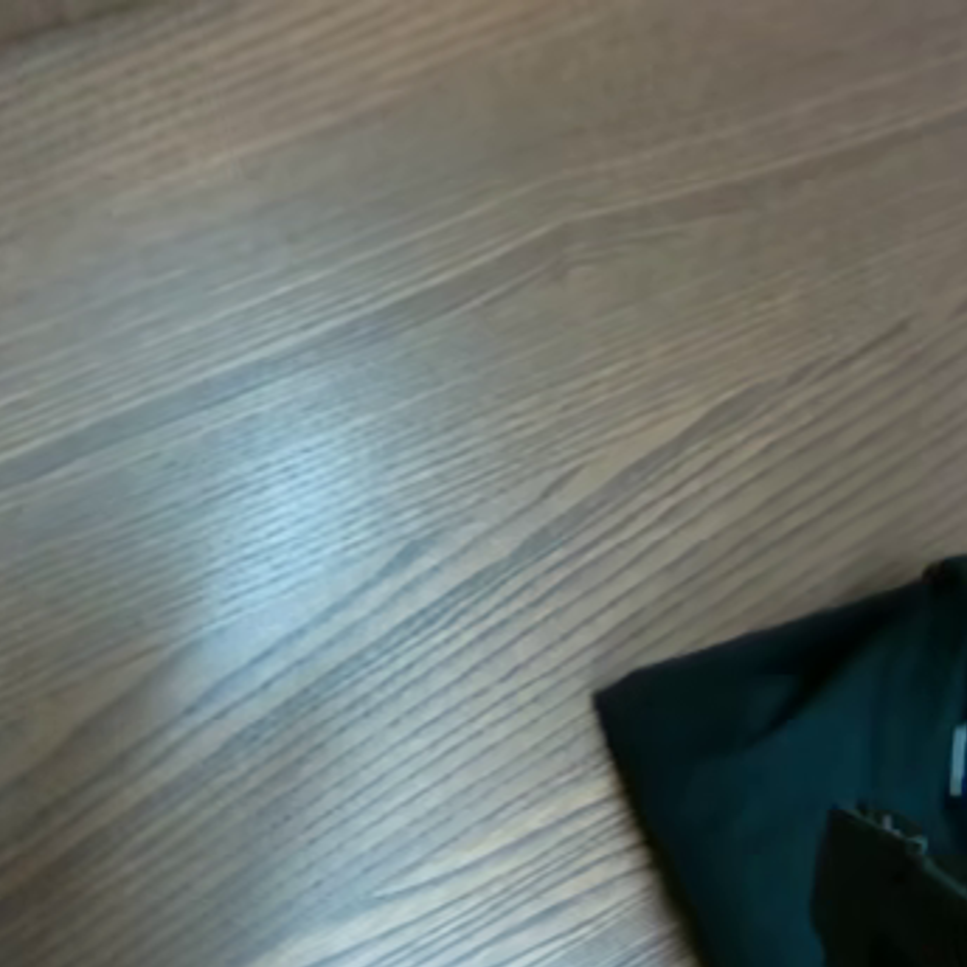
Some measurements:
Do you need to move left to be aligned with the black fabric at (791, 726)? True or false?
False
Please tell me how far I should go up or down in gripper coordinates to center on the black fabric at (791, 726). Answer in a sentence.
The TCP, moving up or down in the gripper's own frame to center on the black fabric at (791, 726), needs to go 14.6 cm down.
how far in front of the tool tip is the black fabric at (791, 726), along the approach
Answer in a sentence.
Only counting the approach direction, the black fabric at (791, 726) is forward of the fingertip plane by 19.3 cm.
